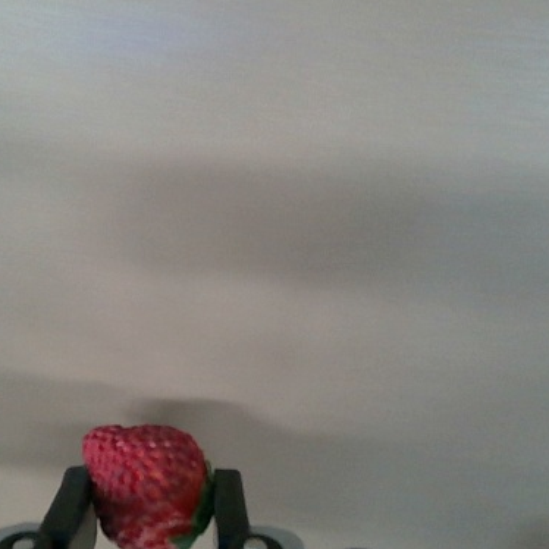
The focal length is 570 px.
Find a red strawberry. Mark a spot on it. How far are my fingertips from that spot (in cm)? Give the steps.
Where the fingertips would meet: at (157, 502), depth ≈ 16.4 cm
Red strawberry: at (146, 488), depth ≈ 14.1 cm
Forward = object depth − fingertip depth = 14.1 − 16.4 = -2.3 cm
Right of the fingertips ≈ -0.1 cm
Down from the fingertips ≈ -1.2 cm
Total distance = √(forward² + right² + down²) = √((-2.3)² + (-0.1)² + (-1.2)²) = 2.6 cm
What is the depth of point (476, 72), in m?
0.14
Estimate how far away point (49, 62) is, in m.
0.15
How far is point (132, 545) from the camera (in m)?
0.14
